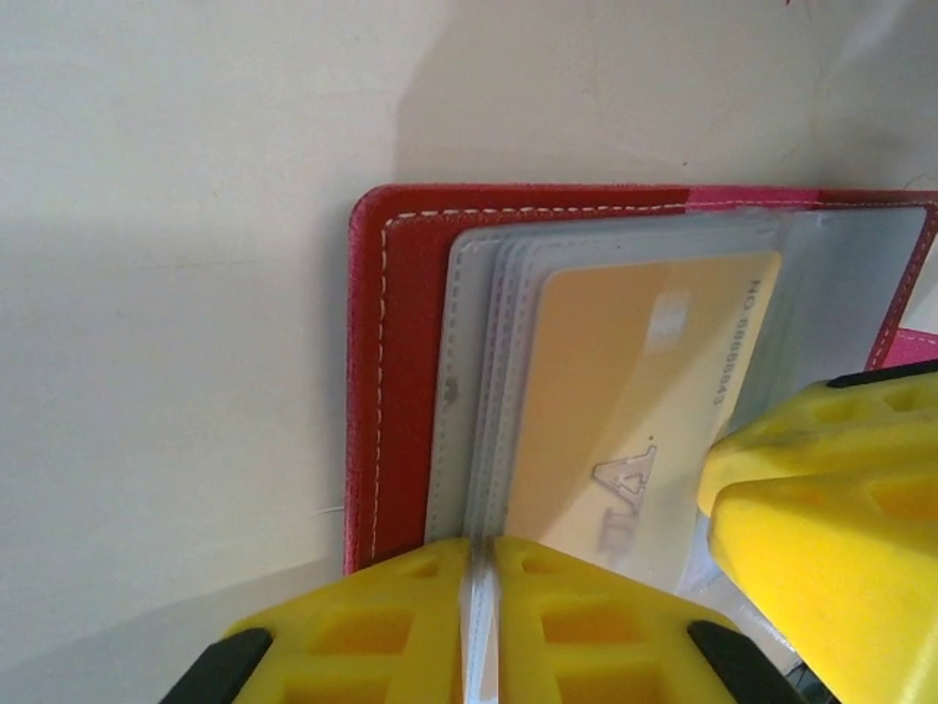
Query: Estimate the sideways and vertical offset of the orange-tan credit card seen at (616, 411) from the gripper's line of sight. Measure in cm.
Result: 2.3 centimeters to the right, 2.0 centimeters up
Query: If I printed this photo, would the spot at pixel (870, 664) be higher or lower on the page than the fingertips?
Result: lower
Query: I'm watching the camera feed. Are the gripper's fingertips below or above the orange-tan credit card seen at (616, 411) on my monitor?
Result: below
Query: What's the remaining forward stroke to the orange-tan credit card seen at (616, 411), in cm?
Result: 1.5 centimeters
